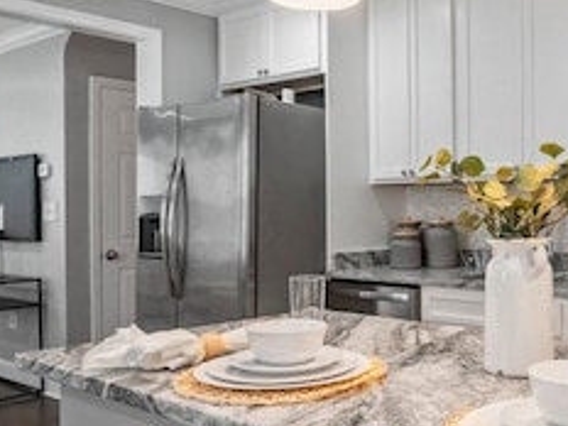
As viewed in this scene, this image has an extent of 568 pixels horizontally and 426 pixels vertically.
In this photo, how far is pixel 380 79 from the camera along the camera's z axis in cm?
405

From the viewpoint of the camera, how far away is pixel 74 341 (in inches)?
215

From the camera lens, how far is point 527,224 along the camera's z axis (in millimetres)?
1284

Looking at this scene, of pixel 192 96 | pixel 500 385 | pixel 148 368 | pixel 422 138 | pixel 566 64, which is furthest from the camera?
pixel 192 96

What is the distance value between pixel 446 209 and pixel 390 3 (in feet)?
3.95

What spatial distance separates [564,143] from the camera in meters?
3.14

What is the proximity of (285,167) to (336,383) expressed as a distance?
105 inches

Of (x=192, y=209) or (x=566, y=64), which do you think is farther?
(x=192, y=209)

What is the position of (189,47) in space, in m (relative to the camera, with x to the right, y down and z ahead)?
(-0.53, -1.02, 4.75)

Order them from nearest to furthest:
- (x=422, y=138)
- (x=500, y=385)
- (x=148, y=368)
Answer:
1. (x=500, y=385)
2. (x=148, y=368)
3. (x=422, y=138)

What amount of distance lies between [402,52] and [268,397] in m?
2.96

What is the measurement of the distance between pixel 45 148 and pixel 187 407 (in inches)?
189

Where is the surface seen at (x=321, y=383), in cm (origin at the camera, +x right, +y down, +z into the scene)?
(8, 31, 135)

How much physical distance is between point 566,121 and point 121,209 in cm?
358

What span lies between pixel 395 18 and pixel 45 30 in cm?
279

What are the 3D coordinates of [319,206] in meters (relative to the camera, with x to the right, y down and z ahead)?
(0.22, -0.03, 4.12)

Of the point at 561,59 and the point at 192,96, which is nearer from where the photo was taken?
the point at 561,59

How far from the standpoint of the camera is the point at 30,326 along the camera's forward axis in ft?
19.2

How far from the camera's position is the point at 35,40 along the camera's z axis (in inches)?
231

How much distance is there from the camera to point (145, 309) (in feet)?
14.6

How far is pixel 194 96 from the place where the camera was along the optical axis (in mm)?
4773

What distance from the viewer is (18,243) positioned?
615cm
